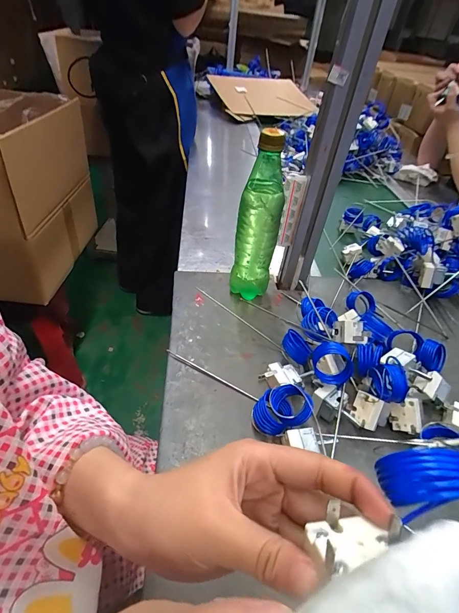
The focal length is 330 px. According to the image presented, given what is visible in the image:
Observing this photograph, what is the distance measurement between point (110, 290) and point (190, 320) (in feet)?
4.33

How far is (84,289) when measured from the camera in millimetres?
1723

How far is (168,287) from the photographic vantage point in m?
1.46

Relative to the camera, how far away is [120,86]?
975 mm

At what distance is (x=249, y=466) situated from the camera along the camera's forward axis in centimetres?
17.5

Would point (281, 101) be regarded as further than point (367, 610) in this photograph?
Yes

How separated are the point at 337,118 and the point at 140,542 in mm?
505

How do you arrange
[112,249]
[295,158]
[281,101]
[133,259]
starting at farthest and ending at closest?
[112,249]
[133,259]
[281,101]
[295,158]

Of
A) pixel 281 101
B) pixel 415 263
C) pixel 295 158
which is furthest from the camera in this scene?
pixel 281 101

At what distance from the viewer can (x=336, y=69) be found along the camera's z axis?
1.203 ft

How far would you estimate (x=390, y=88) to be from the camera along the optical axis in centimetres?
188.6

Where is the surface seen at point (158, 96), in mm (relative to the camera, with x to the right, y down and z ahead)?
(-204, -600, 950)

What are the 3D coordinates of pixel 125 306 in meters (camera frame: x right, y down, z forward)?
(-0.520, 0.001, 1.665)

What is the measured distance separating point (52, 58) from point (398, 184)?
1211 millimetres

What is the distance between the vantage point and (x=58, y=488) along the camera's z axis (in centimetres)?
22.4

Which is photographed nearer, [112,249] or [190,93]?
[190,93]

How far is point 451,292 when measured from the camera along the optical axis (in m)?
0.56

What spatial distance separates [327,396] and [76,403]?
0.854 ft

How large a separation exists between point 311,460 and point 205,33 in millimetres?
2627

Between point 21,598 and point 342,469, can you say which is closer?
point 342,469

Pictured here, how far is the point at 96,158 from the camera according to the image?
147.3 cm

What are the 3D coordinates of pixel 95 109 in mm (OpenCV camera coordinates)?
(-517, -760, 1278)

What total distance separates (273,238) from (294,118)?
999 mm
